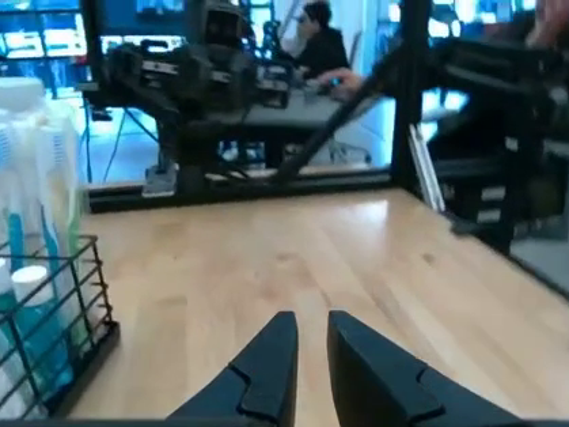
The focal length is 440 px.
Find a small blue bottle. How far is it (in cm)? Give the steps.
Position in the image: (38, 317)
Opposite edges: (23, 267), (59, 388)
Size in pixels = sqrt((59 - 23)**2 + (388 - 267)**2) = 126 px
True size ~ 9.1 cm
Distance = focal length * true size / size in pixels = 440 * 9.1 / 126 = 31.8 cm
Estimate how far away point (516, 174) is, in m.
0.785
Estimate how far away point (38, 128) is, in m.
0.303
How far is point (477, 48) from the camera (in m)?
0.724
